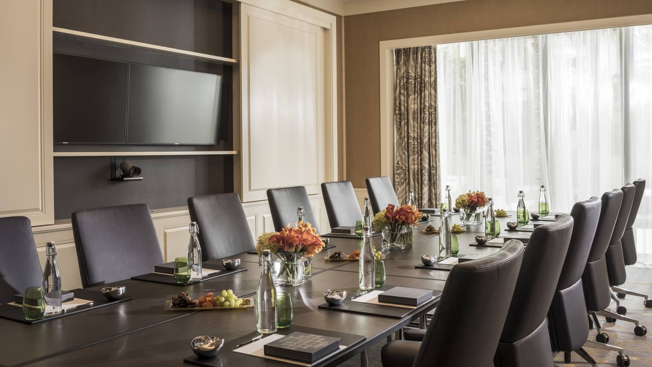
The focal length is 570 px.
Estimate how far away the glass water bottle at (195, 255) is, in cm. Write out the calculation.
Opposite edges: (192, 221), (196, 280)
True span ≈ 24.2 cm
Span in pixels = √((196 − 192)² + (280 − 221)²) = 59 px
Depth = focal length × true span / span in pixels = 570 × 24.2 / 59 = 233.8 cm
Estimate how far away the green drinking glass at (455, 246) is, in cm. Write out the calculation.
Opposite edges: (455, 234), (454, 256)
True span ≈ 10.4 cm
Span in pixels = √((455 − 454)² + (256 − 234)²) = 22 px
Depth = focal length × true span / span in pixels = 570 × 10.4 / 22 = 269.5 cm
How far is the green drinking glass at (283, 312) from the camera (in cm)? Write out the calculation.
Opposite edges: (284, 292), (285, 328)
True span ≈ 10.3 cm
Span in pixels = √((285 − 284)² + (328 − 292)²) = 36 px
Depth = focal length × true span / span in pixels = 570 × 10.3 / 36 = 163.1 cm
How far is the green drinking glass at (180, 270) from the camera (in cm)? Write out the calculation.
Opposite edges: (182, 257), (182, 283)
True span ≈ 10.6 cm
Span in pixels = 283 − 257 = 26 px
Depth = focal length × true span / span in pixels = 570 × 10.6 / 26 = 232.4 cm
